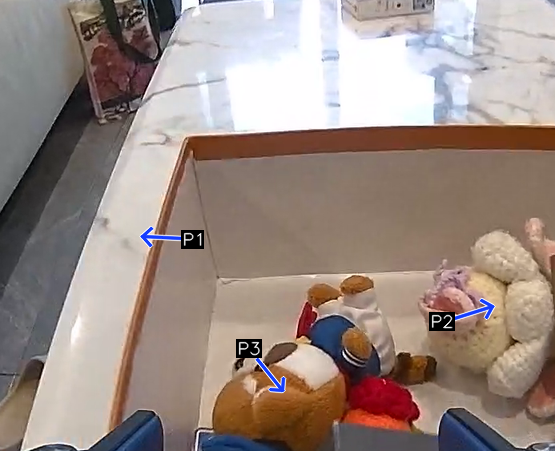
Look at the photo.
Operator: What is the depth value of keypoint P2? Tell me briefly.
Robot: Around 28.6cm.
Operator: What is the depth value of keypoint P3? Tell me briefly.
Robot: The camera is 25.7cm from keypoint P3.
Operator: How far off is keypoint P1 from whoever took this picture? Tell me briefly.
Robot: Keypoint P1 sits about 45.9cm away.
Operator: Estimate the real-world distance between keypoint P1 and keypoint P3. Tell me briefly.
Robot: ~23.8cm
